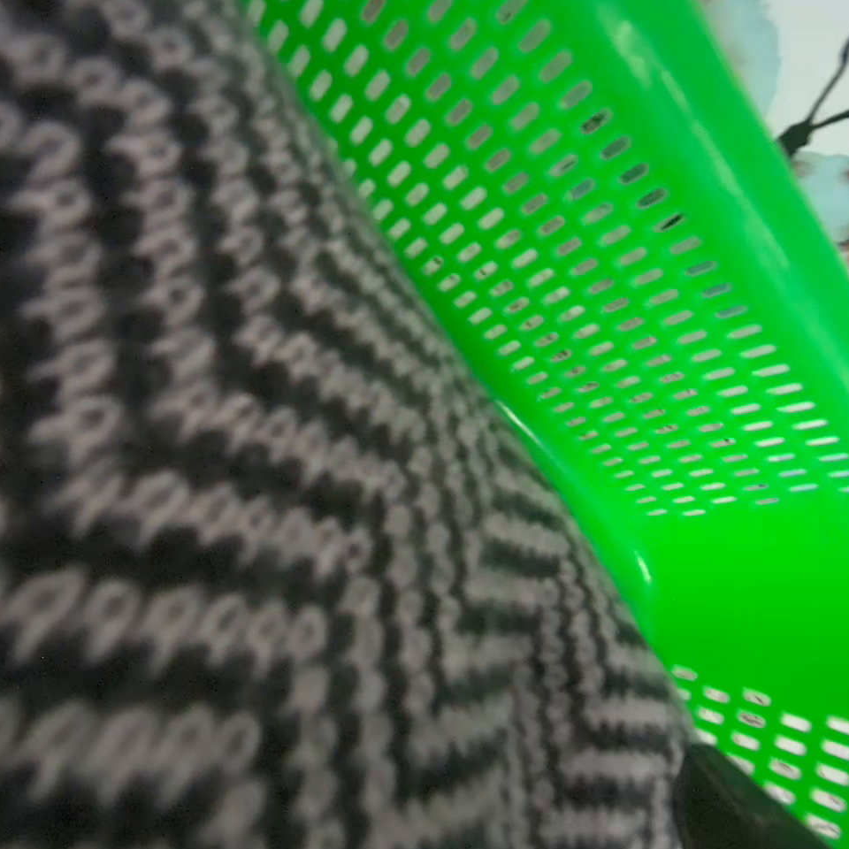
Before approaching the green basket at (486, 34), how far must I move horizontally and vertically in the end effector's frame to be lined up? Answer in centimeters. Right 2.1 cm; up 10.0 cm
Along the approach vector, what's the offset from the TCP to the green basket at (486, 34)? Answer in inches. 2.7 in
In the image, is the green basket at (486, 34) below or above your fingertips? Above
